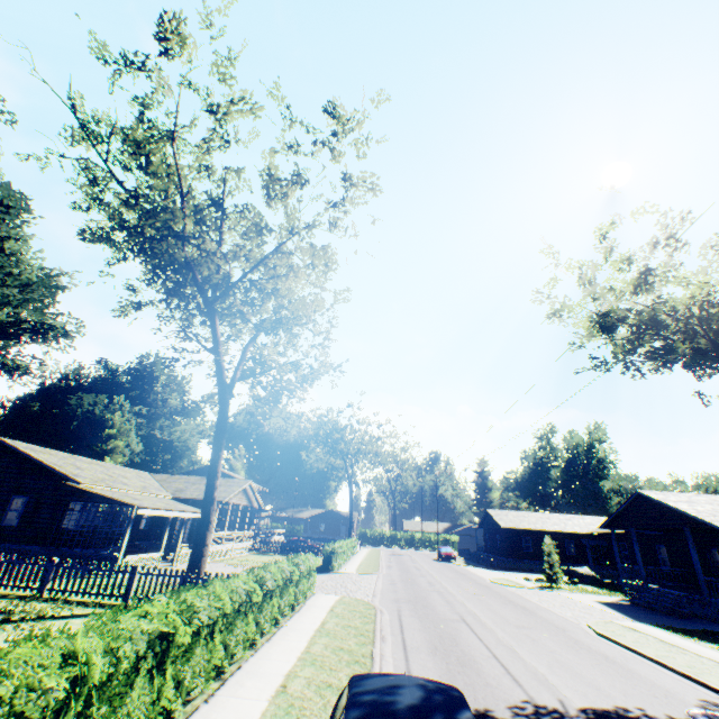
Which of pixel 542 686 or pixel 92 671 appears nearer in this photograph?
pixel 92 671

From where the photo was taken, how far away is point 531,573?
1516 inches

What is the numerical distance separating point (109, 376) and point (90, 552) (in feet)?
167

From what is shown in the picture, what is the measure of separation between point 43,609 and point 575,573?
125 feet

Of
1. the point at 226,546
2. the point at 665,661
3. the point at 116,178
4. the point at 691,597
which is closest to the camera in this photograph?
the point at 665,661

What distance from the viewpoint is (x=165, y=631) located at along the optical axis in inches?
233

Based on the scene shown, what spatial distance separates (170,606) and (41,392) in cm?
6550

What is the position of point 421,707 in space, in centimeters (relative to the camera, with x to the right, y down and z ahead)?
(64, 357, 369)

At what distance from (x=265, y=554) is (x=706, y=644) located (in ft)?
113

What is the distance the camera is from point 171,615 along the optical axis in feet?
19.7

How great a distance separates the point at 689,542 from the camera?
802 inches

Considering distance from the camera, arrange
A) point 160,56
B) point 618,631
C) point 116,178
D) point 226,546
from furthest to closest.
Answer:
point 226,546 > point 116,178 > point 618,631 > point 160,56

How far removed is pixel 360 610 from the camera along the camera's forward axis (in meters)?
15.0

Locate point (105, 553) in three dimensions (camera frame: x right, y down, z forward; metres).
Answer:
(-13.71, 10.44, 19.38)

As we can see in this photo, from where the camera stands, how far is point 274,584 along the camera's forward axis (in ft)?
35.8

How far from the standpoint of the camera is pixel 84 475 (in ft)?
73.5

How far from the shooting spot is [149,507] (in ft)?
67.9

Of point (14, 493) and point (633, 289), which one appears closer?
point (633, 289)

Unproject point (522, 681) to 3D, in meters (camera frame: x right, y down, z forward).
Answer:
(4.14, 8.16, 9.11)

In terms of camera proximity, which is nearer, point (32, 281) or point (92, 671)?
point (92, 671)

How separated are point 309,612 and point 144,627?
35.6 ft

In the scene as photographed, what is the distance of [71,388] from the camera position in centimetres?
6072

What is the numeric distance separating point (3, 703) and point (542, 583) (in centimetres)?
3623
